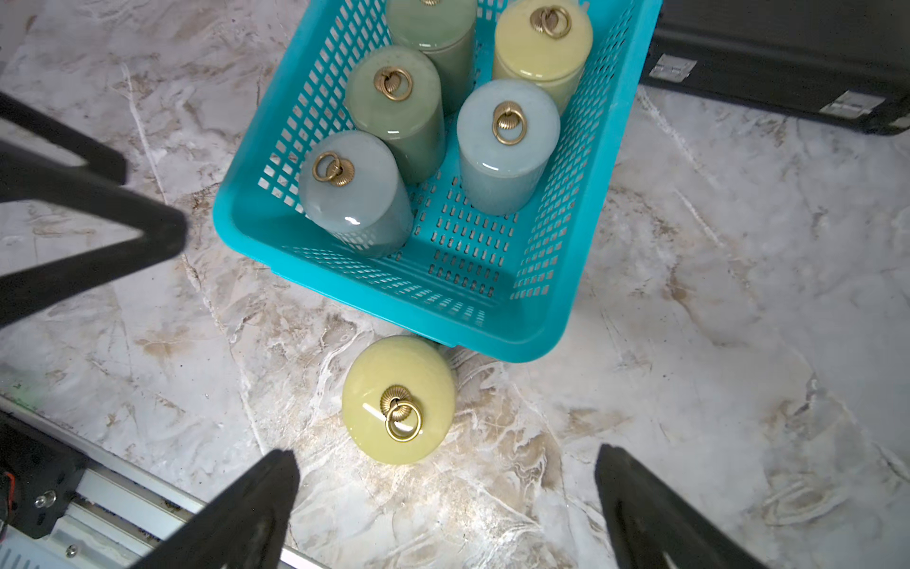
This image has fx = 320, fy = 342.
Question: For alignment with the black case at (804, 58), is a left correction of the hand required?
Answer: No.

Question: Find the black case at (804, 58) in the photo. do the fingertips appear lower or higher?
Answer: Lower.

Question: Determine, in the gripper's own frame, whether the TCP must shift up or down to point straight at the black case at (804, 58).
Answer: Up.

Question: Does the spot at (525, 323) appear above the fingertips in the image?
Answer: Yes.

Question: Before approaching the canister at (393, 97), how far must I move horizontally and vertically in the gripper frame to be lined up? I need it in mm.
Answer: Left: 45 millimeters and up: 97 millimeters.

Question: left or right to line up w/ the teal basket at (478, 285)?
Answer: Right.

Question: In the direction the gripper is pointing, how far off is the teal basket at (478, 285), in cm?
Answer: 21.8 centimeters.

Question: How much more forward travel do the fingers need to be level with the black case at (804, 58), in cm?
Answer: 26.8 centimeters.

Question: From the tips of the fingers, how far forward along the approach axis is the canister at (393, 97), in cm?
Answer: 22.0 centimeters.

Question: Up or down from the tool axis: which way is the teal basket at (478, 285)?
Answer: Down.

